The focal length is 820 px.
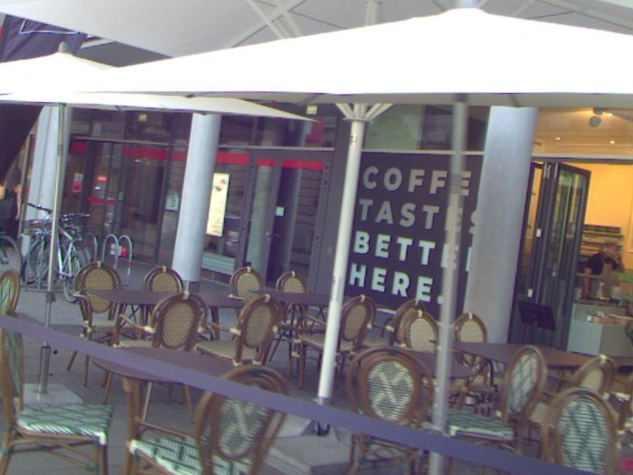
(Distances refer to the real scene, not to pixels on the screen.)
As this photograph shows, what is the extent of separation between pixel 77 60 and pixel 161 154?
12.9 m

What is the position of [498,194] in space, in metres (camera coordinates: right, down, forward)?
(1.58, -0.37, 7.49)

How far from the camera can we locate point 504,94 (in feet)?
6.38

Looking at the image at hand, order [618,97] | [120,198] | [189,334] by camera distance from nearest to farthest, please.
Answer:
[618,97], [189,334], [120,198]

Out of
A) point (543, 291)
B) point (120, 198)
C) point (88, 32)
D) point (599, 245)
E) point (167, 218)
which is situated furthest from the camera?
point (120, 198)

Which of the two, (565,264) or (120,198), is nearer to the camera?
(565,264)

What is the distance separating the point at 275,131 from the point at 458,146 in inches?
617

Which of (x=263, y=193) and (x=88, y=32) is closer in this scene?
(x=88, y=32)

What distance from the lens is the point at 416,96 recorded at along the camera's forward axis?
78.8 inches

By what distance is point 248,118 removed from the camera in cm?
1937

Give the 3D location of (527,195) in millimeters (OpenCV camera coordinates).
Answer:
(1843, -365, 7542)

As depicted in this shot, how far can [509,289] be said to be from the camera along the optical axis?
751cm

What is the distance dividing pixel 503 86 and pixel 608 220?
13.7 m

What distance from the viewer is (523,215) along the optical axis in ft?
24.8

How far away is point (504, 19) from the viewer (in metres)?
2.89

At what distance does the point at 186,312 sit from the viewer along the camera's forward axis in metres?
5.48

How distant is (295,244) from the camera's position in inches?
927

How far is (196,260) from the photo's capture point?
446 inches

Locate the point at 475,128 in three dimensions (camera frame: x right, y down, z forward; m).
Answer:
(0.39, -0.27, 2.11)

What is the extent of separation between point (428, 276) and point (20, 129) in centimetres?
714

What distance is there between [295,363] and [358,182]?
301 cm

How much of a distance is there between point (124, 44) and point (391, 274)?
23.2 feet

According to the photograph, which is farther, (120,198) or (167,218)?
(120,198)
